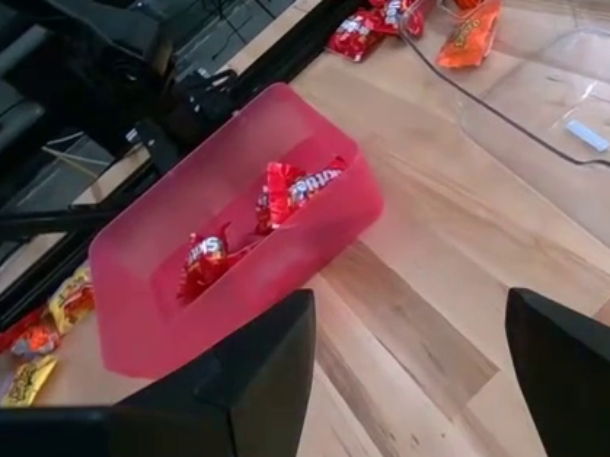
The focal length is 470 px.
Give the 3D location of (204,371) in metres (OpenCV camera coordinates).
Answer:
(-0.014, 0.020, 0.069)

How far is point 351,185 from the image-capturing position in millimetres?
364

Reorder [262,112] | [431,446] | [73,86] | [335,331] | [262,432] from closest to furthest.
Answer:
1. [262,432]
2. [431,446]
3. [335,331]
4. [262,112]
5. [73,86]

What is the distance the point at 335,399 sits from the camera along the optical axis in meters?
0.33

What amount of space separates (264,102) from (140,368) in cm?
27.3

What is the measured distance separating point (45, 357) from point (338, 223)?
374 millimetres

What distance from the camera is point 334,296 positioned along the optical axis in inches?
14.88

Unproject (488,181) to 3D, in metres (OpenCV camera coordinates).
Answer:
(0.145, -0.037, 0.355)

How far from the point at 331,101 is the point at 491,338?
0.34 meters

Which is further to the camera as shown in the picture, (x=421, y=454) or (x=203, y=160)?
(x=203, y=160)

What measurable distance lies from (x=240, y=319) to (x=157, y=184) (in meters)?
0.18

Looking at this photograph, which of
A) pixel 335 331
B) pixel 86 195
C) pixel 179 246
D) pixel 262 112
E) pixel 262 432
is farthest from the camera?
pixel 86 195

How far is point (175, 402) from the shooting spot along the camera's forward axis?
0.06 m

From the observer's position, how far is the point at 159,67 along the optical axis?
0.53m

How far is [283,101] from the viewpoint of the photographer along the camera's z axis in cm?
48.9

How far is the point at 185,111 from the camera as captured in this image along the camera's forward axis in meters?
0.58

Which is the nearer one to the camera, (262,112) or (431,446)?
(431,446)

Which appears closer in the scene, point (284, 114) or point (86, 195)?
point (284, 114)

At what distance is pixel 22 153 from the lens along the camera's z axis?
0.96 metres

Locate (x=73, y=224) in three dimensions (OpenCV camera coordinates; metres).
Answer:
(-0.264, -0.004, 0.587)

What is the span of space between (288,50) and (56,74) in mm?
520

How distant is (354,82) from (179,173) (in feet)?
0.71

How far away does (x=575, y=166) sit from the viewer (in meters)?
0.32
